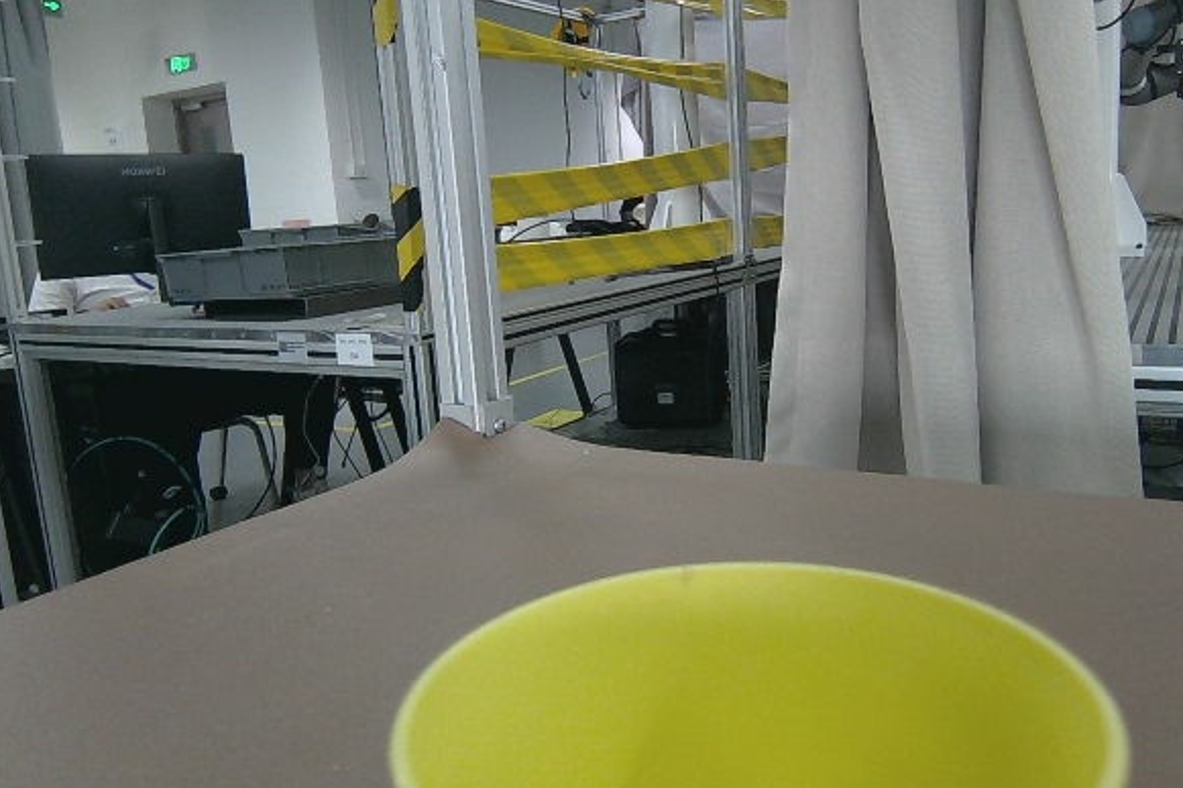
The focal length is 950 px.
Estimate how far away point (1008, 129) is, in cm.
92.3
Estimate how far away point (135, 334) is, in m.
1.765
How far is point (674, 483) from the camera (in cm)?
47.4
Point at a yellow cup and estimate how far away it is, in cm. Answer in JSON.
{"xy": [705, 701], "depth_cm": 15.6}
